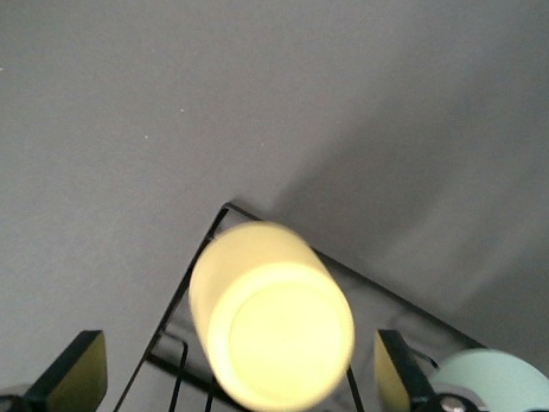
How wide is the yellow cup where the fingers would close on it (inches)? 2.3
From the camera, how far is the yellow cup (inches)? 7.0
